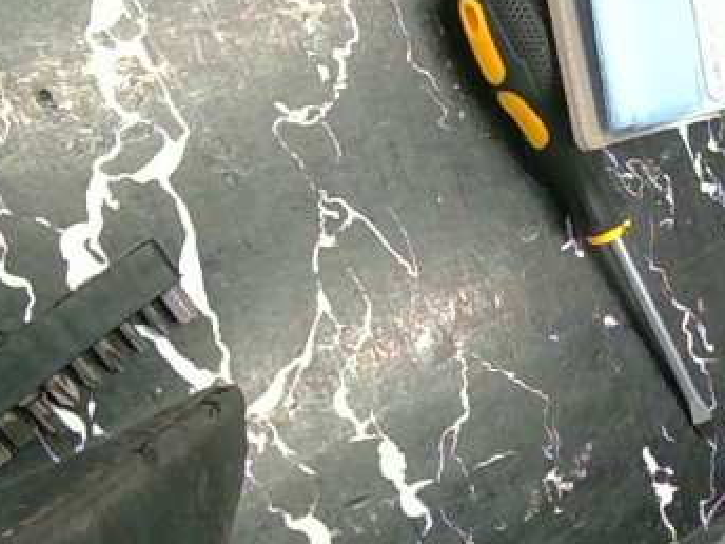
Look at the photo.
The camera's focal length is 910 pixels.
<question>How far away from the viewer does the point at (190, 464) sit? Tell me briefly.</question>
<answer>The point at (190, 464) sits 5 inches from the camera.</answer>
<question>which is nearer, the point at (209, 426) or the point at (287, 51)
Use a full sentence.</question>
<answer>Checking the point at (209, 426) against the point at (287, 51), the one with less depth is the point at (209, 426).</answer>
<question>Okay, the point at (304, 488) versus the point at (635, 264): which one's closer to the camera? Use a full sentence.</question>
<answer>Between the point at (304, 488) and the point at (635, 264), the one that comes first in depth is the point at (304, 488).</answer>
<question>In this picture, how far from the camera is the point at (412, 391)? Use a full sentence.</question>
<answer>From the lens, the point at (412, 391) is about 12 inches away.</answer>
